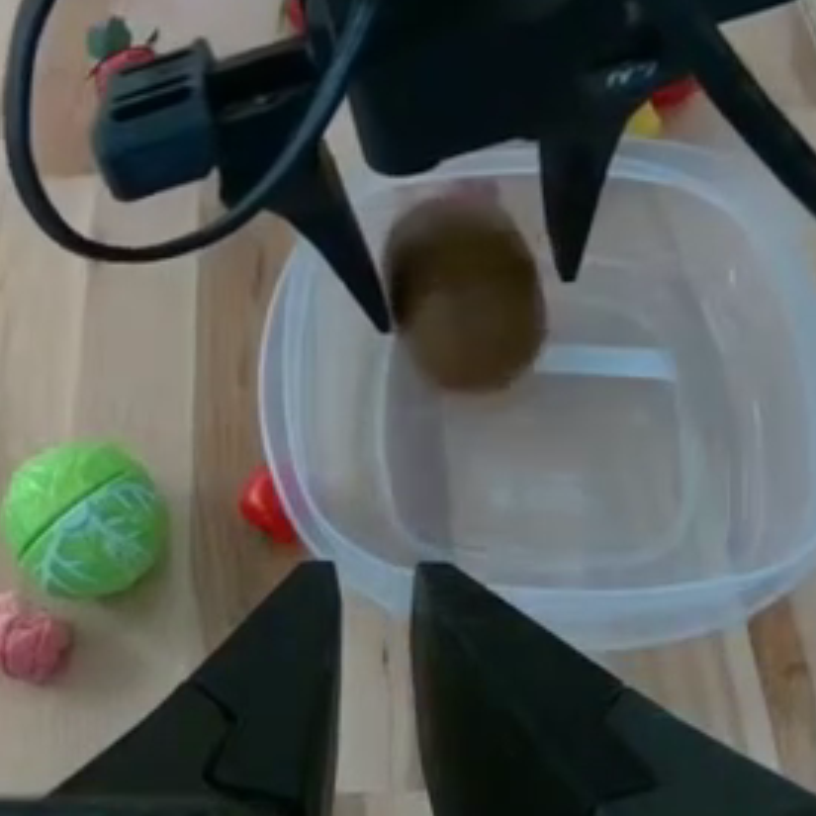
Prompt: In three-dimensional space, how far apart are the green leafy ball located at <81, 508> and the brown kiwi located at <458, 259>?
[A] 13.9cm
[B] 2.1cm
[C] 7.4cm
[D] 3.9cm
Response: A

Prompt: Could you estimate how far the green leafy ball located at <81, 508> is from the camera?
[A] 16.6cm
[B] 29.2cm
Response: B

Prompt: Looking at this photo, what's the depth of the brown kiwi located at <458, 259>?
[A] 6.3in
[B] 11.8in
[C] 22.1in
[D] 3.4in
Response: B

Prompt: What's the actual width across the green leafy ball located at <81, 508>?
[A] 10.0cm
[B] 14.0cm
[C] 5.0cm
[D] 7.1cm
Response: C

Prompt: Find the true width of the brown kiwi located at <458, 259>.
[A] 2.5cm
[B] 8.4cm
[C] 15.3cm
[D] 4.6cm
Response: D

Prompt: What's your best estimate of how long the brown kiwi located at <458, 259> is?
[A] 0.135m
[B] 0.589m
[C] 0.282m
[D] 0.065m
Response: D

